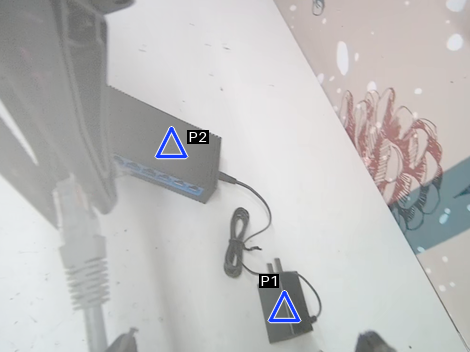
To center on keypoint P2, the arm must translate left.
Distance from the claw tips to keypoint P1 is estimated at 18.8 centimeters.
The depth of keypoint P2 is 30.4 centimeters.
